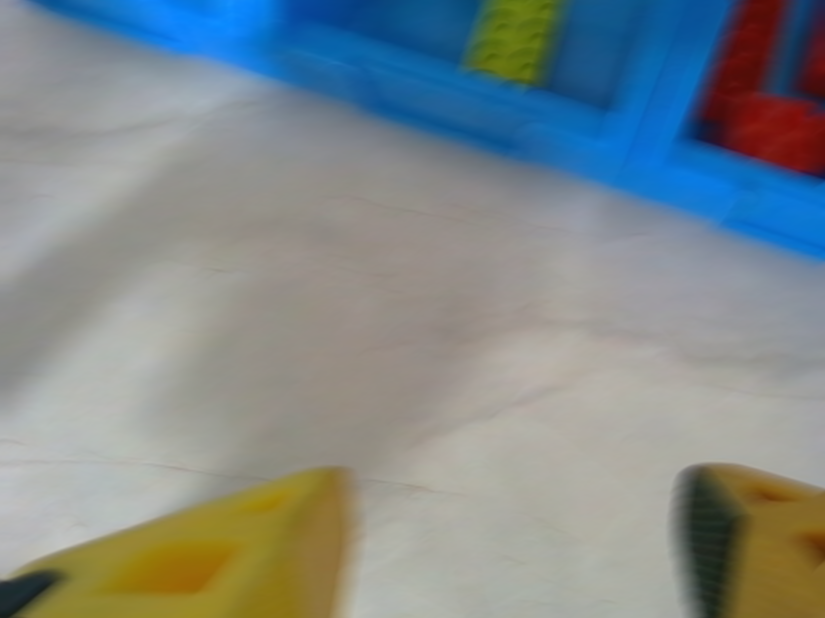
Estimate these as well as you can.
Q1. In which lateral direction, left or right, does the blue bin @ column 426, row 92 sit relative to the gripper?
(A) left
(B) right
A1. A

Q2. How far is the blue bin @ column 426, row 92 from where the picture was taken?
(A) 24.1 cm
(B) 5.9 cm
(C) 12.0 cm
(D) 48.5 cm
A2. A

